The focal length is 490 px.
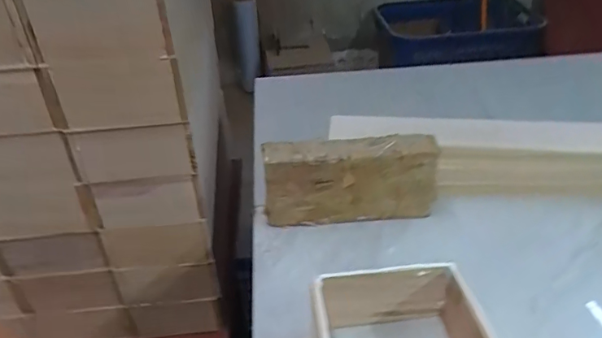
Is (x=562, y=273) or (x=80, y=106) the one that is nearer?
(x=562, y=273)

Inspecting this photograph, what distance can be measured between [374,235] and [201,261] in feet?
0.819

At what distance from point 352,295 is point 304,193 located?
165 mm

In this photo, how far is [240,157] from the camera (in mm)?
1212

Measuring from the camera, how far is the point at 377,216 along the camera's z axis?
0.613 meters

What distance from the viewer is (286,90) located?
0.883m

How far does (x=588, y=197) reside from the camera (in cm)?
63.0

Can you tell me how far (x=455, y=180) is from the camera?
0.610 meters

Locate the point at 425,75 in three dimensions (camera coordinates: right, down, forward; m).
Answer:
(0.230, -0.174, 0.901)

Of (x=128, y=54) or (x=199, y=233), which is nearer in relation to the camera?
(x=128, y=54)

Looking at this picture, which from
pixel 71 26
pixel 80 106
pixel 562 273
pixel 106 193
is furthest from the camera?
pixel 80 106

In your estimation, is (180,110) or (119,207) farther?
(180,110)

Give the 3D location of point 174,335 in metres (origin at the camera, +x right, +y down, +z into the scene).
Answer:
(-0.202, 0.266, 0.777)

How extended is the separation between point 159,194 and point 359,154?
0.254 m

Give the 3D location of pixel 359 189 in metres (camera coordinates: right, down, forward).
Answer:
(0.071, 0.025, 0.588)

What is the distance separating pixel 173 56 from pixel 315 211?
247mm

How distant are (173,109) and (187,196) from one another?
13.8 cm

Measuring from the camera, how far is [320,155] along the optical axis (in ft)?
1.862

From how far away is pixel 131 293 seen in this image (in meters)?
0.712

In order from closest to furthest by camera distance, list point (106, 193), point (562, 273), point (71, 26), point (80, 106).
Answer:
point (71, 26), point (562, 273), point (106, 193), point (80, 106)

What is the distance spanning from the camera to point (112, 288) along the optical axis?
2.306ft

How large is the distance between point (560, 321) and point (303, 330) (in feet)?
0.824

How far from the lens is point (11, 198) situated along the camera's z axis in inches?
23.30
